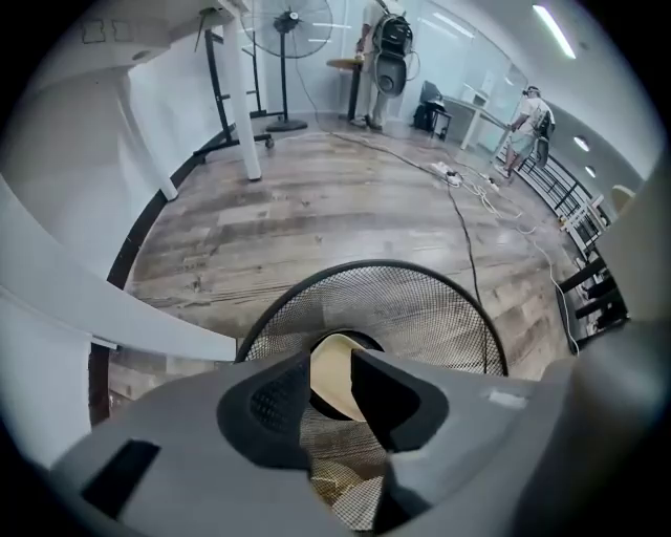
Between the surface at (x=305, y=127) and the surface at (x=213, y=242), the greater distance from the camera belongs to the surface at (x=305, y=127).
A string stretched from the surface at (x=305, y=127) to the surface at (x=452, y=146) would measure 84.0 inches.
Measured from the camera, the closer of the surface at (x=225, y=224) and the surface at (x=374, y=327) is the surface at (x=374, y=327).
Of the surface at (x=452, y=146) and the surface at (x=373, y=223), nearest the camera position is the surface at (x=373, y=223).
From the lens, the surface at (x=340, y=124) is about 55.6 inches away.
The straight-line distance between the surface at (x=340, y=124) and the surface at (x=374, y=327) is 82.1 inches.
